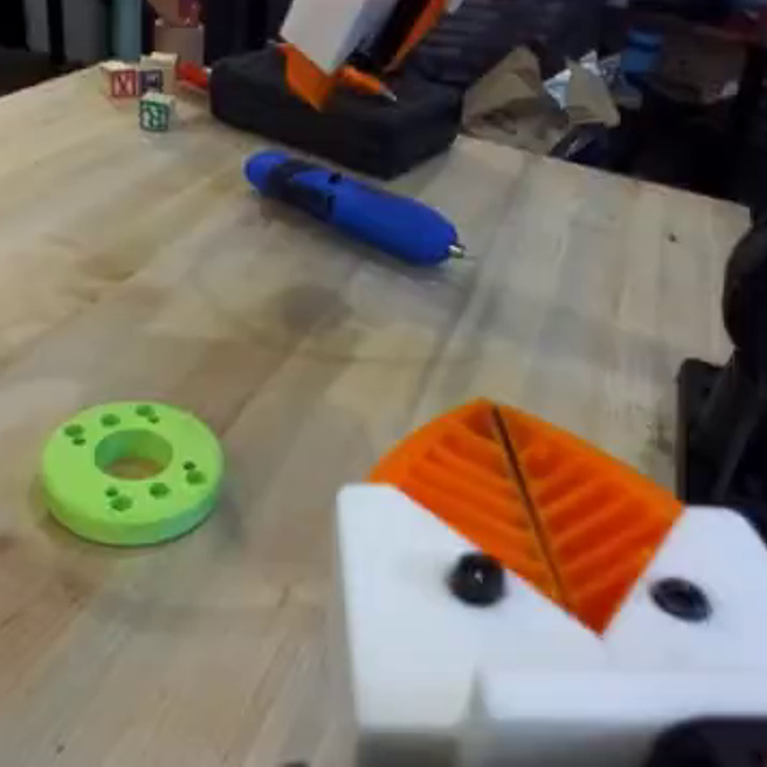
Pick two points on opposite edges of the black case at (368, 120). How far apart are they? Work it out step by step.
Actual size ≈ 27.4 cm
Endpoints: (210, 91), (455, 137)
Size in pixels = √((455 - 210)² + (137 - 91)²) = 249 px
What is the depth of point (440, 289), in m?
0.61
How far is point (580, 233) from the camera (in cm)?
73.5
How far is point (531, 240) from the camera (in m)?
0.71
